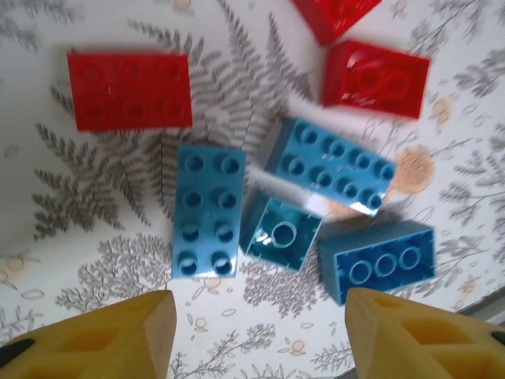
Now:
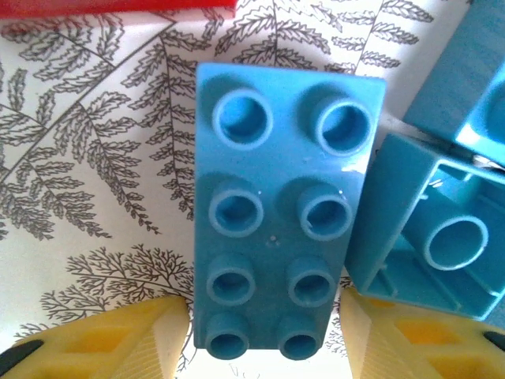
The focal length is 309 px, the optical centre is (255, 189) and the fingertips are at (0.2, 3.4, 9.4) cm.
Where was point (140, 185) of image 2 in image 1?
[144, 200]
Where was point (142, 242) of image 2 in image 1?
[141, 231]
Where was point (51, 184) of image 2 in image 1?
[99, 200]
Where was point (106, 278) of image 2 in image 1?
[118, 255]
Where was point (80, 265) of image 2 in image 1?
[105, 247]
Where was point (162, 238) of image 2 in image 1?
[152, 229]
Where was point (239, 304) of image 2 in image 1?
[195, 243]
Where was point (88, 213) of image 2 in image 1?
[115, 216]
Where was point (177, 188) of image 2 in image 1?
[162, 201]
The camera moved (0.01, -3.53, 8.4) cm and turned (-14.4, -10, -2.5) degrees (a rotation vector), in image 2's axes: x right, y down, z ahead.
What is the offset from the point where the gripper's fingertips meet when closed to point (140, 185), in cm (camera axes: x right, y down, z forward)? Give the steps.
Same point in image 1: (144, 200)
Lens distortion: small
Without the rotation = (144, 200) rotated by (14.4, 10, 2.5) degrees = (201, 119)
Parallax in y = 119 - 185 = -66 px
Pixels from centre = 119 - 189 = -70 px
Depth = (focal length * move down - pixels from centre * move ahead) / parallax = (309 * (-3.53) - (-70) * 8.4) / (-66) = (-1090.77 - (-588)) / (-66) = -502.77 / (-66) = 7.6 cm
Right of the camera = (x - centre x) * depth / focal length = (140 - 255) * 7.6 / 309 = -2.8 cm
Down from the camera = (y - centre y) * depth / focal length = (185 - 189) * 7.6 / 309 = -0.1 cm
Offset = (right, down, depth) - fingertips = (-2.8, -0.1, 7.6) - (0.2, 3.4, 9.4) = (-3.0, -3.5, -1.8) cm
Would the fingertips close on that exact spot? no
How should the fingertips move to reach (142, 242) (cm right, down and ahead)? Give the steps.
Same point in image 1: (141, 231)
Lens distortion: small
Without the rotation = (141, 231) rotated by (14.4, 10, 2.5) degrees = (199, 149)
Parallax in y = 149 - 242 = -93 px
Pixels from centre = 149 - 189 = -40 px
Depth = (focal length * move down - pixels from centre * move ahead) / parallax = (309 * (-3.53) - (-40) * 8.4) / (-93) = (-1090.77 - (-336)) / (-93) = -754.77 / (-93) = 8.1 cm
Right of the camera = (x - centre x) * depth / focal length = (142 - 255) * 8.1 / 309 = -3.0 cm
Down from the camera = (y - centre y) * depth / focal length = (242 - 189) * 8.1 / 309 = 1.4 cm
Offset = (right, down, depth) - fingertips = (-3.0, 1.4, 8.1) - (0.2, 3.4, 9.4) = (-3.2, -2.0, -1.3) cm
Would the fingertips close on that exact spot? no
